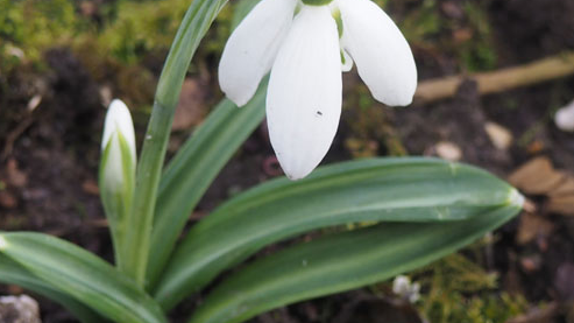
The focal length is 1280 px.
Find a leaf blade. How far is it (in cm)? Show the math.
Position in the image: (326, 210)
Edge pixels: (176, 252), (504, 182)
Size in the image = √((504 − 176)² + (252 − 182)²) = 335 px
Physical size ≈ 5.8 cm
Depth = focal length × physical size ÷ size in the image = 1280 × 5.8 ÷ 335 = 22.2 cm
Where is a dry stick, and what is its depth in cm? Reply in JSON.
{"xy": [517, 74], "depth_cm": 28.8}
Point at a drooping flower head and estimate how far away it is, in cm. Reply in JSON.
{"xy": [313, 61], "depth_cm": 18.8}
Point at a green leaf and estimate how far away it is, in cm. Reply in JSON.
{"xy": [172, 89], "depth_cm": 20.1}
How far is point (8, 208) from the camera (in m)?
0.25
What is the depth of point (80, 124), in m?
0.26
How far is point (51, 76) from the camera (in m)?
0.26
